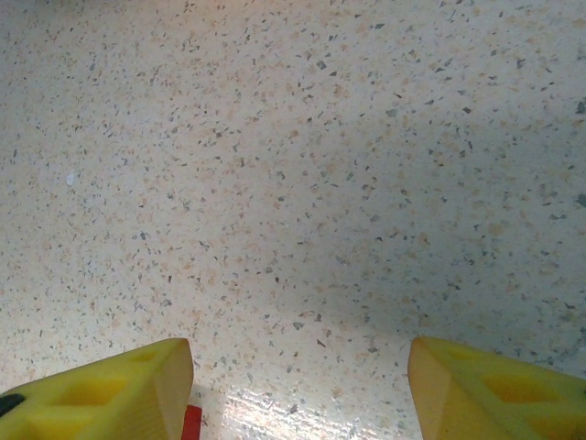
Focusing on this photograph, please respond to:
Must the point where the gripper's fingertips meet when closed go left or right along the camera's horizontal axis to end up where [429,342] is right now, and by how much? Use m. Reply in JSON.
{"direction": "right", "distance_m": 0.031}

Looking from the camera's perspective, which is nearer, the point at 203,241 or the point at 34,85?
the point at 203,241

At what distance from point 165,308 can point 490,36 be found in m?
0.184

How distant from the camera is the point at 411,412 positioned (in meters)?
0.129

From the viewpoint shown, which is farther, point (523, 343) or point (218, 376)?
point (218, 376)

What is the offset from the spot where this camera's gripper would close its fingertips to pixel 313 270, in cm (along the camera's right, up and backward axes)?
(0.7, 1.5, -5.7)

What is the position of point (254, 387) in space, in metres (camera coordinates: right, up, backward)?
(-0.018, -0.071, -0.155)

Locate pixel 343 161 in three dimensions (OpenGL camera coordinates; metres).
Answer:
(0.021, 0.026, -0.150)

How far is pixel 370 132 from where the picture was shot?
0.147 metres

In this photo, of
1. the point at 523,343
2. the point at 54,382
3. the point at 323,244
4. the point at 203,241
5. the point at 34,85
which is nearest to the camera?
the point at 54,382

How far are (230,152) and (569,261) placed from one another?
14.2cm

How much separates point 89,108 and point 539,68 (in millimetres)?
233

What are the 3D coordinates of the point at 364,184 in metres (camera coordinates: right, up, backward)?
(0.029, 0.016, -0.145)

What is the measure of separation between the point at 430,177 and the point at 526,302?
0.176 ft

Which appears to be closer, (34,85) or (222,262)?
(222,262)

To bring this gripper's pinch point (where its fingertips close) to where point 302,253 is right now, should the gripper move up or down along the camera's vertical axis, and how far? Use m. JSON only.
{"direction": "up", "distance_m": 0.022}

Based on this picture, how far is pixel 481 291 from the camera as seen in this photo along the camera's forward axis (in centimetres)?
12.5

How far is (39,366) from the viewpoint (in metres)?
0.211

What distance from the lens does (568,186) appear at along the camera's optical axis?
0.118 metres

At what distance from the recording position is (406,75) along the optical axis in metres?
0.143

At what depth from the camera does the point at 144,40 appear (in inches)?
8.10

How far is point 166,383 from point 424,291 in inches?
3.71

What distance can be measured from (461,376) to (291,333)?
0.296 feet

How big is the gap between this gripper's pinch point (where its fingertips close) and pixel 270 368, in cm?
6.7

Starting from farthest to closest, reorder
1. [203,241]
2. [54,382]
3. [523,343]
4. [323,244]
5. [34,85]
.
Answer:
[34,85] > [203,241] > [323,244] > [523,343] > [54,382]

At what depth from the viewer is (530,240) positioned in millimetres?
120

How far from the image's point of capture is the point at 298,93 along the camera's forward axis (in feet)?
0.530
